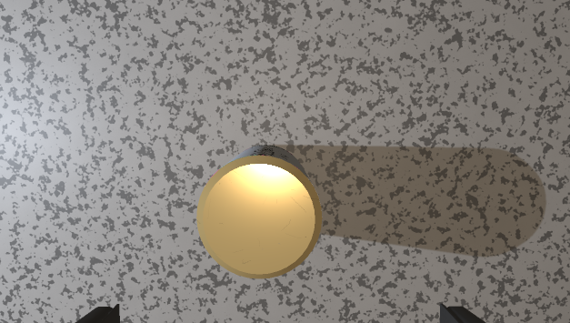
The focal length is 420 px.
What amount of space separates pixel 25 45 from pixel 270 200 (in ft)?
0.825

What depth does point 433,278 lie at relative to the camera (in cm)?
34.5

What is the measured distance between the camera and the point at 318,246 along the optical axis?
341 mm

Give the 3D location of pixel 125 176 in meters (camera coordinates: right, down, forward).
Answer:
(-0.129, 0.012, 0.334)

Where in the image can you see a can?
[259,214]

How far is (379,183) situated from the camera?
338 mm

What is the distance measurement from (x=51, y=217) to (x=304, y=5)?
0.867 ft

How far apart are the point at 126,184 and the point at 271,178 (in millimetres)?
172

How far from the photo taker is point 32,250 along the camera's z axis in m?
0.338

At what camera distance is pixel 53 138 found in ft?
1.083

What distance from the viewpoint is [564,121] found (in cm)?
33.6

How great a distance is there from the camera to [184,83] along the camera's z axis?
1.076 ft

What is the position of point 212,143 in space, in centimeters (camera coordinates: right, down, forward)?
(-5.8, -1.5, 33.2)

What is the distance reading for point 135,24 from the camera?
1.061ft
